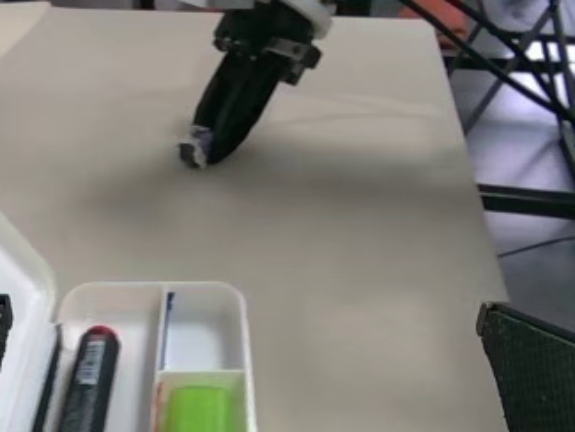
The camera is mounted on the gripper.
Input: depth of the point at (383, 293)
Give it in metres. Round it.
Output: 0.34
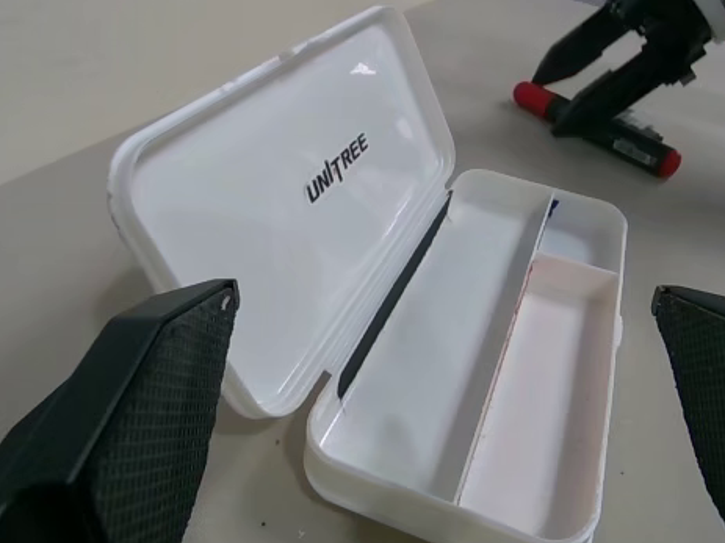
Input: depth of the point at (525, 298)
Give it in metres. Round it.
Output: 0.25
